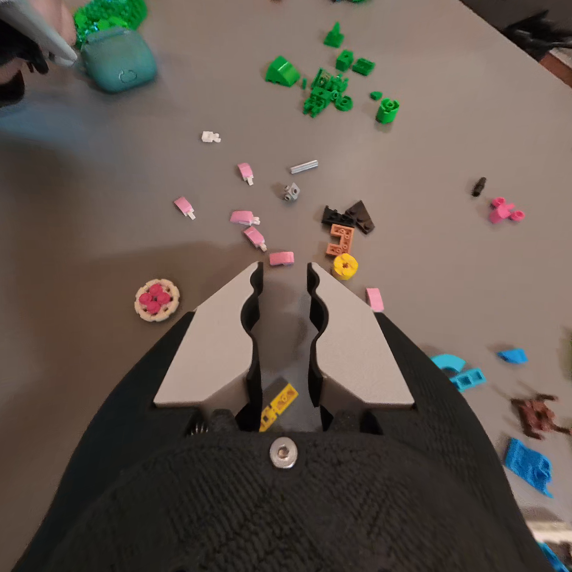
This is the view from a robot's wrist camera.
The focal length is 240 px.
Input: What's the camera depth reading for the grey table @ (93, 192)? [millimeters] Just the number.
Output: 191
Input: From this vantage point, how far off is the yellow round brick @ (346, 266)? [millimeters] Just the number.
Output: 165
Input: The surface at (261, 302): less than 300 mm from camera? Write 1 for yes and 0 for no.
Output: 1
Input: Report the depth value at the orange bracket plate @ (347, 242). [millimeters] Just the number.
Output: 172
Input: So which is further, the surface at (523, 43) or the surface at (503, 197)?
Output: surface at (523, 43)
